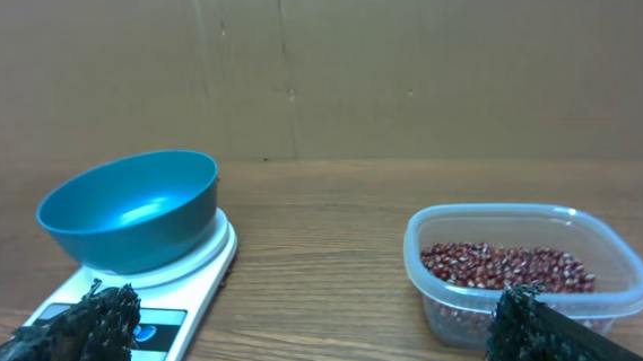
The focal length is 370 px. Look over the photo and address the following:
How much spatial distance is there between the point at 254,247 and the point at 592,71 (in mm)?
522

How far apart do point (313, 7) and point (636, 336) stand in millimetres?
520

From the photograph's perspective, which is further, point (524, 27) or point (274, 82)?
point (274, 82)

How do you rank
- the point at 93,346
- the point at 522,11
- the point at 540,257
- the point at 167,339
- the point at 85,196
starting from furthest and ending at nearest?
the point at 522,11 → the point at 85,196 → the point at 540,257 → the point at 167,339 → the point at 93,346

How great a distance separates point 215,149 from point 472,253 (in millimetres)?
492

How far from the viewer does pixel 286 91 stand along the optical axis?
59.9 centimetres

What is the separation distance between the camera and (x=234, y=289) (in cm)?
37.1

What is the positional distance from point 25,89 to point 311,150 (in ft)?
1.822

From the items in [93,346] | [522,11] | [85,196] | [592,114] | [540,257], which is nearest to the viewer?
[93,346]

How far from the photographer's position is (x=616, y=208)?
444mm

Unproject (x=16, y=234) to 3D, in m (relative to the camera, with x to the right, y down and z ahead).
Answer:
(-0.421, 0.074, 0.500)

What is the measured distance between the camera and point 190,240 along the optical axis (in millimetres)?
349

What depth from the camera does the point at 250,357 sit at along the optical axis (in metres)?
0.300

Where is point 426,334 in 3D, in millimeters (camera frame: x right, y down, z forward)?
(87, 127, 305)

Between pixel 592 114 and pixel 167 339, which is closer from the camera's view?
pixel 167 339

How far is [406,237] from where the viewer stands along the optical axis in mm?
303

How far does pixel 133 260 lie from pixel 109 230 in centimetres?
4.0

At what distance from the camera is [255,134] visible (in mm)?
643

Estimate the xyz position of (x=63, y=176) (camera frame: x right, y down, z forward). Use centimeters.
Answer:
(-47.6, -0.7, 66.9)

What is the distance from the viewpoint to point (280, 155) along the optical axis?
65.3cm

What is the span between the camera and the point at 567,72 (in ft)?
1.701

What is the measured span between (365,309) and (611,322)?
0.178 metres

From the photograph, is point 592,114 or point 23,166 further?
point 23,166
